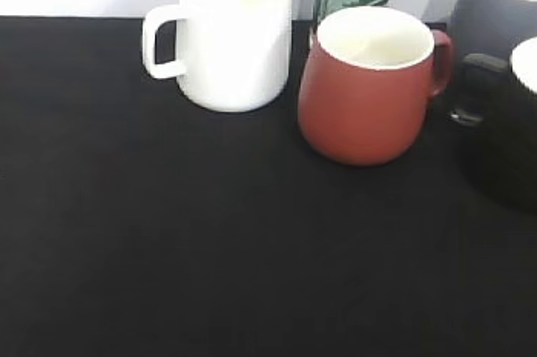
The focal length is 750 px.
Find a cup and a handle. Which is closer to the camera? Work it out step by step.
Cup: pixel (350, 115), depth ~ 49.5 cm
Handle: pixel (174, 13), depth ~ 54.7 cm
Depths: 49.5 < 54.7
Closer to the camera: cup
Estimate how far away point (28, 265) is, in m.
0.457
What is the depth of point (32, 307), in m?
0.435
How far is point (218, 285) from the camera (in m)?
0.446
